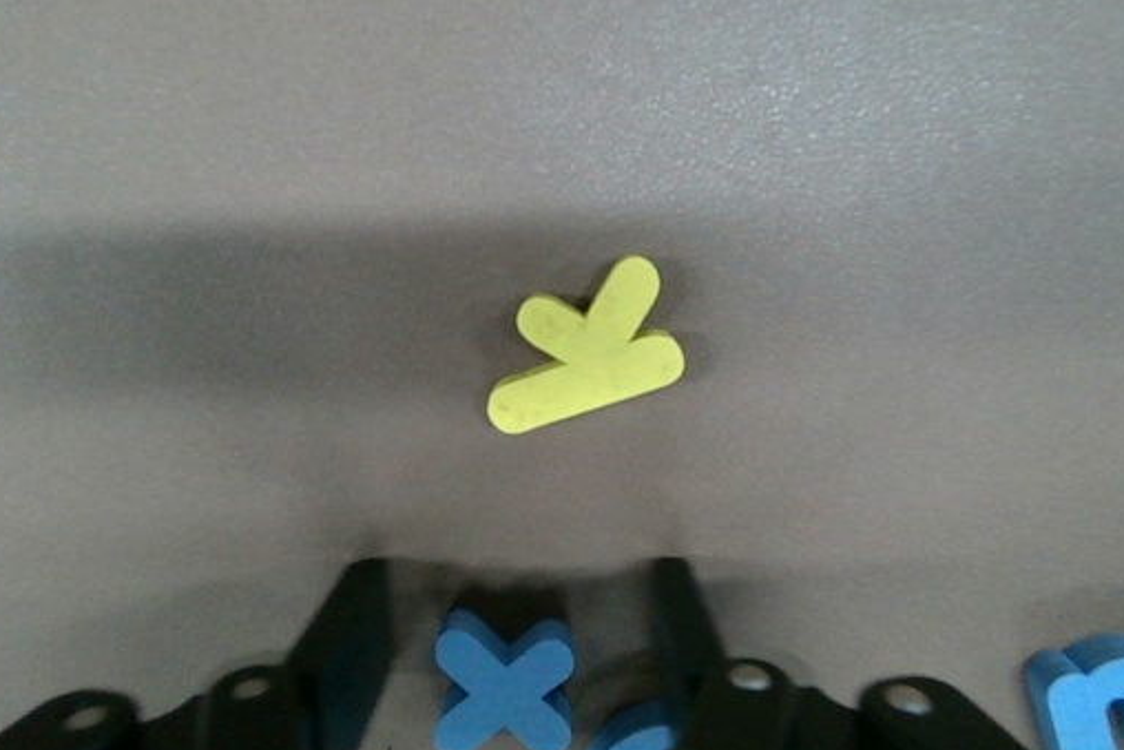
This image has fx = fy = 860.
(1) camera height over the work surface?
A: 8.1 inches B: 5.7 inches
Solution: B
